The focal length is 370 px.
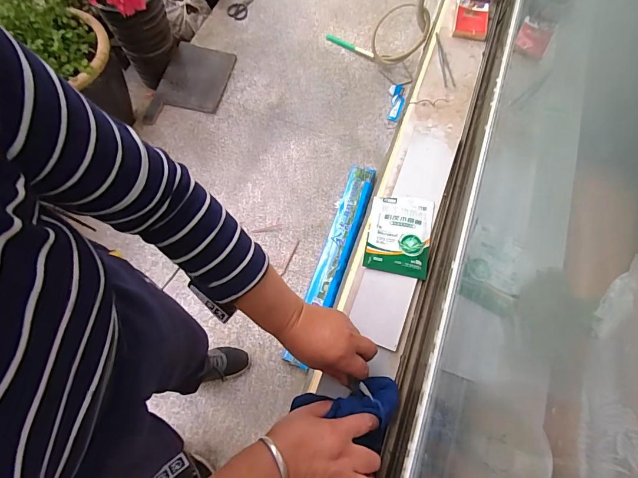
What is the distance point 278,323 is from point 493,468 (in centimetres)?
33.6

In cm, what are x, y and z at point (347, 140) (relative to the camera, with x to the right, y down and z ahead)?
(12.6, -43.0, 160.6)

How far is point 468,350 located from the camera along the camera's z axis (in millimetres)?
532

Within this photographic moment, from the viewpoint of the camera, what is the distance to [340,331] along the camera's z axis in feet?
1.513

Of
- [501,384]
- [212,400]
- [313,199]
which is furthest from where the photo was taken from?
[313,199]

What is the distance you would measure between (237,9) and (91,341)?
200.2 cm

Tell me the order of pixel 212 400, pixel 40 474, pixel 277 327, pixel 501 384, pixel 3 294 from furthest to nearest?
1. pixel 212 400
2. pixel 501 384
3. pixel 277 327
4. pixel 40 474
5. pixel 3 294

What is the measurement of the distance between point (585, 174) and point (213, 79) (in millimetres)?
1902

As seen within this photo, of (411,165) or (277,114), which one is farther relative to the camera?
(277,114)

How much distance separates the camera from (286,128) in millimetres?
1620

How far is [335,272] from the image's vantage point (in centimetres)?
133.3

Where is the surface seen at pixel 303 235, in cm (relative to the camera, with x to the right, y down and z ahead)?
(-6.2, -1.4, 143.9)

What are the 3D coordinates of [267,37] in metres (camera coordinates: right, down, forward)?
(-0.252, -0.987, 1.809)

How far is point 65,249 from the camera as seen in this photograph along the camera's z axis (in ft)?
0.846

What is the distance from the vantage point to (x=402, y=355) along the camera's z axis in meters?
0.532

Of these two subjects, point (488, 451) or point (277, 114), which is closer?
point (488, 451)

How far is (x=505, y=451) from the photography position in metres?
0.477

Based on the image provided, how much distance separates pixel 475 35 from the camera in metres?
0.757

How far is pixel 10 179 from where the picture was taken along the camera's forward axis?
214mm

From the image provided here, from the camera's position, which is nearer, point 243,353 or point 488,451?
point 488,451

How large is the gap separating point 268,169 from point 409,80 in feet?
2.597

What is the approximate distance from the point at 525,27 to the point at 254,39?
1.400m

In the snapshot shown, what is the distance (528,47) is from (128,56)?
5.580ft
